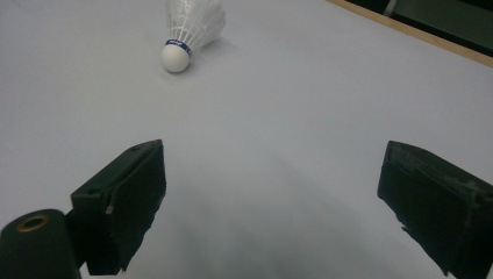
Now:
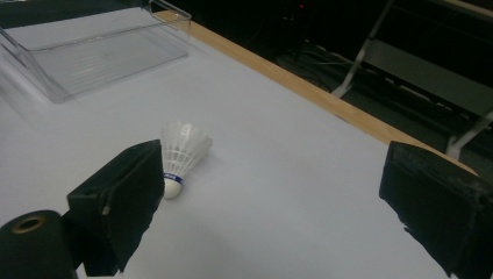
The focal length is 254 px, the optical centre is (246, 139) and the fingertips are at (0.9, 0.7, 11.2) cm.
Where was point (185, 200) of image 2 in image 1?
[193, 76]
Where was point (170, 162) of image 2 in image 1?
[175, 28]
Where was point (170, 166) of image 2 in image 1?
[175, 33]
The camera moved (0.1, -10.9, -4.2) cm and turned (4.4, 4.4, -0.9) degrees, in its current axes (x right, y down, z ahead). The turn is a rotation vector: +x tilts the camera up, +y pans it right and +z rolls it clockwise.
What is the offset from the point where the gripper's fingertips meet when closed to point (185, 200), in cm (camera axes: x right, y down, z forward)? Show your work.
In image 1: (193, 76)
Lens distortion: small
Without the rotation = (193, 76) rotated by (-4.4, -4.4, 0.9) degrees = (174, 94)
Disparity in y = 94 - 200 = -106 px
Pixels from centre = 94 - 139 = -45 px
Depth = (focal length * move down - pixels from centre * move ahead) / disparity = (254 * (-10.9) - (-45) * (-4.2)) / (-106) = (-2768.6 - 189) / (-106) = -2957.6 / (-106) = 27.9 cm
Right of the camera = (x - centre x) * depth / focal length = (185 - 246) * 27.9 / 254 = -6.7 cm
Down from the camera = (y - centre y) * depth / focal length = (200 - 139) * 27.9 / 254 = 6.7 cm
From the fingertips = (right, down, depth) - fingertips = (-6.7, 6.7, 27.9) - (0.9, 0.7, 11.2) = (-7.6, 6.0, 16.7) cm
If I closed now, would that point be between the fingertips? no
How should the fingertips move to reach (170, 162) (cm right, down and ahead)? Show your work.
In image 1: (175, 28)
Lens distortion: small
Without the rotation = (175, 28) rotated by (-4.4, -4.4, 0.9) degrees = (158, 47)
Disparity in y = 47 - 162 = -115 px
Pixels from centre = 47 - 139 = -92 px
Depth = (focal length * move down - pixels from centre * move ahead) / disparity = (254 * (-10.9) - (-92) * (-4.2)) / (-115) = (-2768.6 - 386.4) / (-115) = -3155 / (-115) = 27.4 cm
Right of the camera = (x - centre x) * depth / focal length = (170 - 246) * 27.4 / 254 = -8.2 cm
Down from the camera = (y - centre y) * depth / focal length = (162 - 139) * 27.4 / 254 = 2.5 cm
From the fingertips = (right, down, depth) - fingertips = (-8.2, 2.5, 27.4) - (0.9, 0.7, 11.2) = (-9.1, 1.8, 16.2) cm
If I closed now, would that point be between the fingertips? no
